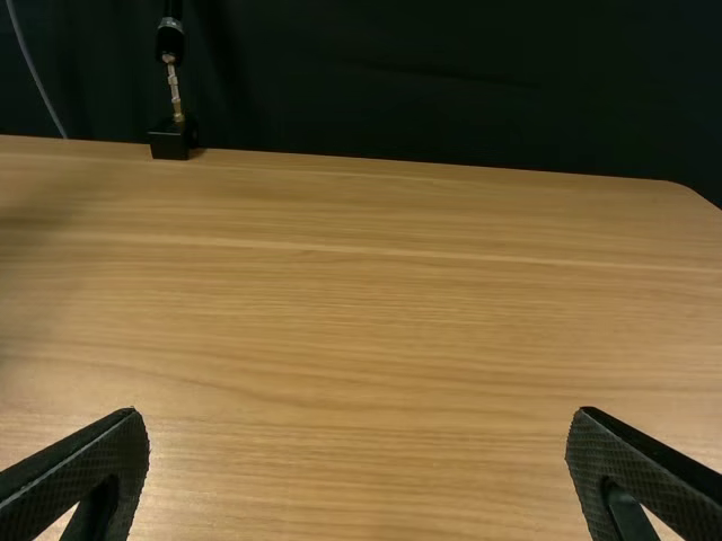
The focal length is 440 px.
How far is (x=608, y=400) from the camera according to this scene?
291 mm

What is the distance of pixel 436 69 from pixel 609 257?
36.2 cm

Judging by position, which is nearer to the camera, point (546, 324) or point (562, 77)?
point (546, 324)

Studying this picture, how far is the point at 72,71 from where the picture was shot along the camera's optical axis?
66.3 cm

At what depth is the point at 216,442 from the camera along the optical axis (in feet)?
0.82

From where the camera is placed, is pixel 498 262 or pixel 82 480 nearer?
pixel 82 480

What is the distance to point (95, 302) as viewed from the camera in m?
0.34

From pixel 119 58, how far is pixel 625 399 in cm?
76.0

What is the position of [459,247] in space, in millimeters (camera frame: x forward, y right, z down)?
(434, 105, -25)

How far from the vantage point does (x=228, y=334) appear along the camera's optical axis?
0.32 metres

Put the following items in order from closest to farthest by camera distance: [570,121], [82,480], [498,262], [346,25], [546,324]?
1. [82,480]
2. [546,324]
3. [498,262]
4. [346,25]
5. [570,121]

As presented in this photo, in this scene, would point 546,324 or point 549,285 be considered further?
point 549,285

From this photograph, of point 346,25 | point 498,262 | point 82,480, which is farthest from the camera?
point 346,25

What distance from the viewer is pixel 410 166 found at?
0.60 meters

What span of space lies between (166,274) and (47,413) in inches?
5.60

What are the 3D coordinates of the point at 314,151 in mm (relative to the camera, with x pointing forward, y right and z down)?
(706, -64, -195)

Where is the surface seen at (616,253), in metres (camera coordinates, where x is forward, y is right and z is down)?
(0.446, 0.269, -0.020)

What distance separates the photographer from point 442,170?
1.930 ft

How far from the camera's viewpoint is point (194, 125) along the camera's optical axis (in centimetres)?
59.5

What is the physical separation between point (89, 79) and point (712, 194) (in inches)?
39.26

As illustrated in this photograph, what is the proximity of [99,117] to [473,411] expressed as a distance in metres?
0.73

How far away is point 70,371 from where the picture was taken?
28.2 cm

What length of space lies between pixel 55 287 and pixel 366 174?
0.36 meters
